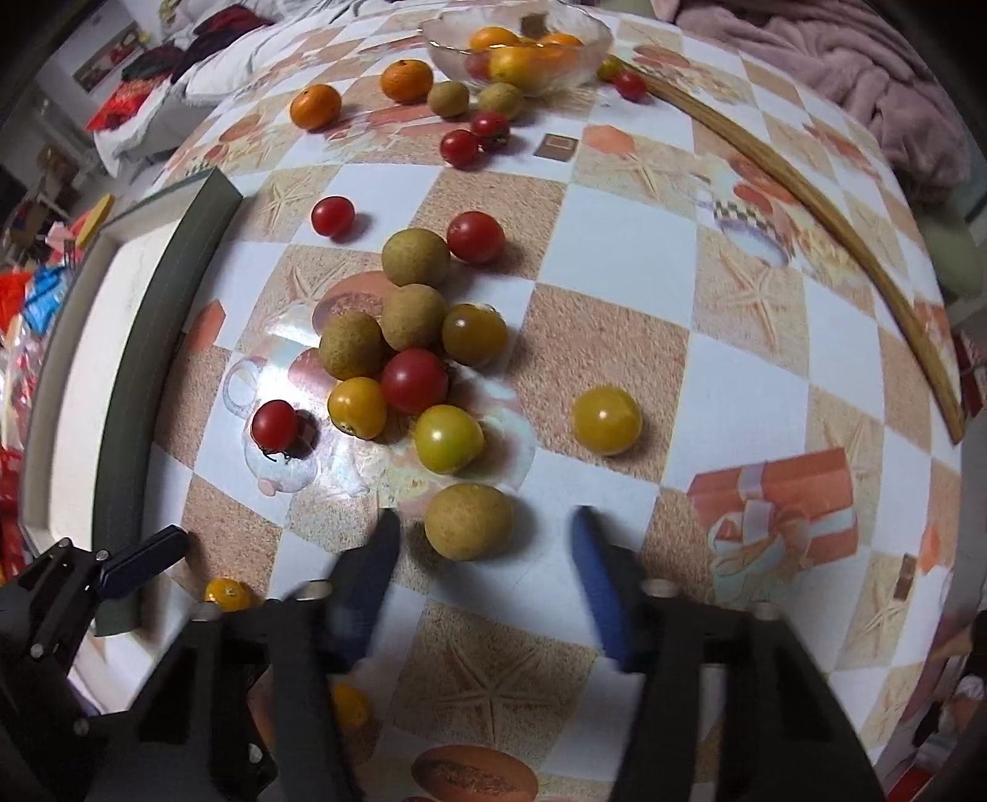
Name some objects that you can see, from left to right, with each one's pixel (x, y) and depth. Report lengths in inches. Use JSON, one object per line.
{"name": "red cherry tomato", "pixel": [274, 427], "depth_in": 5.0}
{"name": "red cherry tomato", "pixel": [331, 216], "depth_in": 5.8}
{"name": "brown round fruit", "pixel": [351, 346], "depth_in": 5.0}
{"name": "yellow cherry tomato", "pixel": [353, 709], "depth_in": 4.1}
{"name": "yellow cherry tomato", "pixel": [357, 406], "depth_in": 4.8}
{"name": "brown round fruit", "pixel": [412, 316], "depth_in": 4.9}
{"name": "red cherry tomato", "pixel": [414, 380], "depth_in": 4.8}
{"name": "brown round fruit", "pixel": [415, 255], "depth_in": 5.0}
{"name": "yellow-green tomato", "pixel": [447, 438], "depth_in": 4.6}
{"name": "red cherry tomato", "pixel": [459, 148], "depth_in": 6.0}
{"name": "brown round fruit", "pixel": [465, 521], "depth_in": 4.2}
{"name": "red cherry tomato", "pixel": [473, 237], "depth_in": 5.2}
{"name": "red cherry tomato", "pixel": [492, 129], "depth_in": 5.9}
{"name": "yellow cherry tomato", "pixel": [607, 421], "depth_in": 4.4}

